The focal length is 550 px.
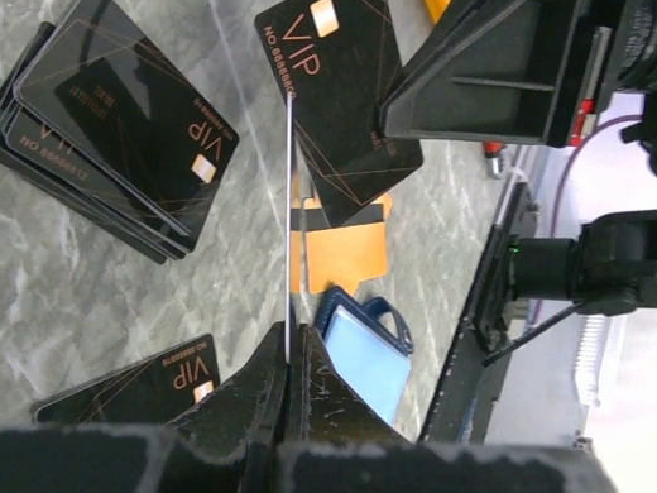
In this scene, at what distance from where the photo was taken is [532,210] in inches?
24.38

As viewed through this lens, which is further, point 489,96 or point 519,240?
point 519,240

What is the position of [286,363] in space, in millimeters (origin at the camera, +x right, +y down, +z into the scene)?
(-9, 24, 110)

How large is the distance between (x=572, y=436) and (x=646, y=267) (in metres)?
0.51

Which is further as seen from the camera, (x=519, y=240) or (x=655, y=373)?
(x=655, y=373)

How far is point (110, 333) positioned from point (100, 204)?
50 mm

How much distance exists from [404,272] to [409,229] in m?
0.03

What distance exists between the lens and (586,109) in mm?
237

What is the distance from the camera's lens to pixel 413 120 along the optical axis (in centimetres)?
21.8

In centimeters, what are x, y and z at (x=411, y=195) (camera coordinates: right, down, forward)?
(6.1, -3.8, 40.9)

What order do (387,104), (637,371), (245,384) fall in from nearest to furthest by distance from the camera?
(245,384) < (387,104) < (637,371)

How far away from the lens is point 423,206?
16.83 inches

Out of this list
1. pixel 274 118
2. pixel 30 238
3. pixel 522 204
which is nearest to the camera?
pixel 30 238

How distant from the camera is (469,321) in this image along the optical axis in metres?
0.50

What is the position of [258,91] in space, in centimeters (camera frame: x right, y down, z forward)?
(-3.5, -7.8, 27.8)

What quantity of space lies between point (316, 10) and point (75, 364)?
152 mm

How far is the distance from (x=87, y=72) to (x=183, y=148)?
0.155 ft

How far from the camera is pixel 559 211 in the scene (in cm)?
74.0

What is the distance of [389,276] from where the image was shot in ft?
1.26

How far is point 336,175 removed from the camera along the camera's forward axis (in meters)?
0.21

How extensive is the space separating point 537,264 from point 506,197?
83mm

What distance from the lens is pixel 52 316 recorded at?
0.19m

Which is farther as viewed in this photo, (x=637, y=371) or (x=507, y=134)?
(x=637, y=371)
